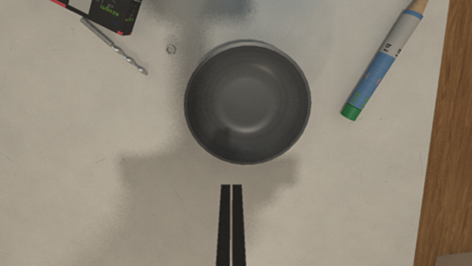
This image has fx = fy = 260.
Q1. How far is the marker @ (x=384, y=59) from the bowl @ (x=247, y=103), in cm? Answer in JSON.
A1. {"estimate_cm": 14.3}

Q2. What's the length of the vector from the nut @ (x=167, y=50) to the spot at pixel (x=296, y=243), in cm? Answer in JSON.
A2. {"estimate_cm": 30.7}

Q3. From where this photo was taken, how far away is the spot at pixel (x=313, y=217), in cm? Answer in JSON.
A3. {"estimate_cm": 35.1}

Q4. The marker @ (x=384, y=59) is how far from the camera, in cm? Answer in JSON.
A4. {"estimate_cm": 25.5}

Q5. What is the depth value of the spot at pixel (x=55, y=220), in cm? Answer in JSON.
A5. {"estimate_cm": 34.9}

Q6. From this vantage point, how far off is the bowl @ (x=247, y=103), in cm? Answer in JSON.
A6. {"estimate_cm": 28.4}

